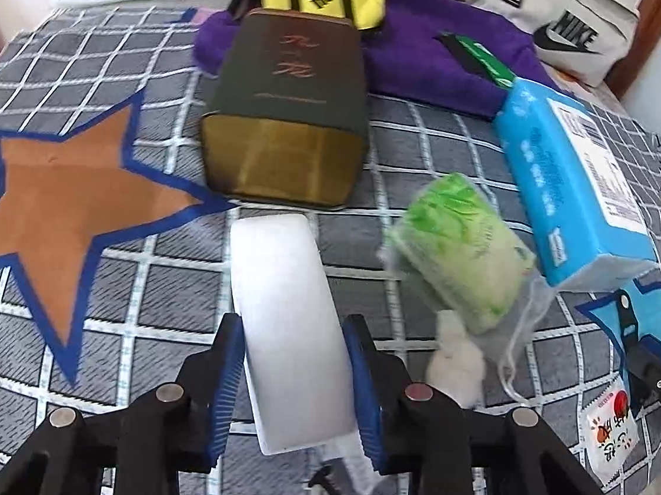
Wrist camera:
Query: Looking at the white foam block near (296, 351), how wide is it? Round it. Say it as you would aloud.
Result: Three centimetres.
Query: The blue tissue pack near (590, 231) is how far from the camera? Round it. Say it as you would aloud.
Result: Sixteen centimetres.
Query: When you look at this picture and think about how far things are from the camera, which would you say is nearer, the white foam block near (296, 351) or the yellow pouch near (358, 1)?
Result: The white foam block.
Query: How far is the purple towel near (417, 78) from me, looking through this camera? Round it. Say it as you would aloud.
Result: Twenty-five centimetres.
